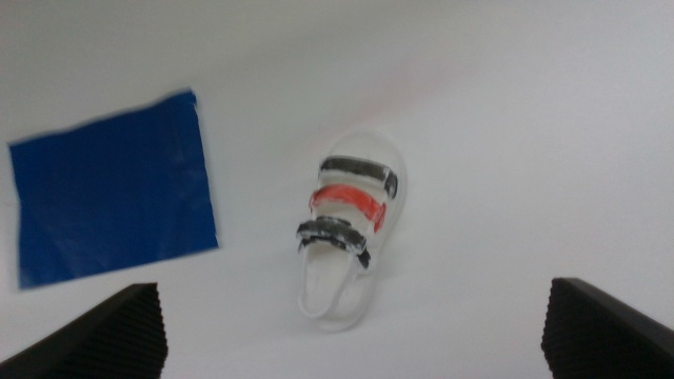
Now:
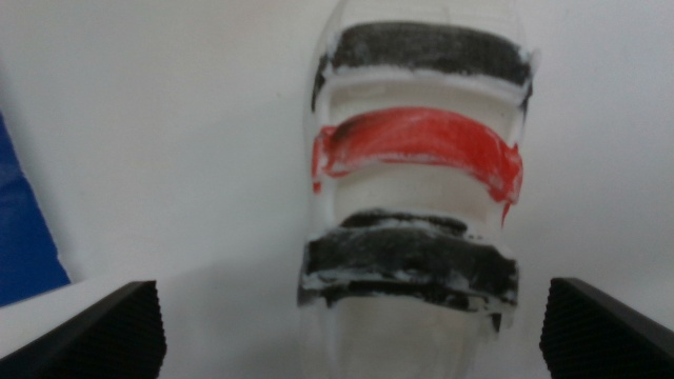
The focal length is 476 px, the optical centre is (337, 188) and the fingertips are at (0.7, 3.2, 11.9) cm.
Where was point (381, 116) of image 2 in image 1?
[331, 186]
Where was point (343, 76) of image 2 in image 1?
[324, 172]
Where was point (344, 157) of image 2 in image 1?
[318, 199]
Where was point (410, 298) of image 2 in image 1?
[327, 243]
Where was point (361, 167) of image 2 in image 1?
[322, 202]
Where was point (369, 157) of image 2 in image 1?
[324, 199]
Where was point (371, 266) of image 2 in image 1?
[315, 230]
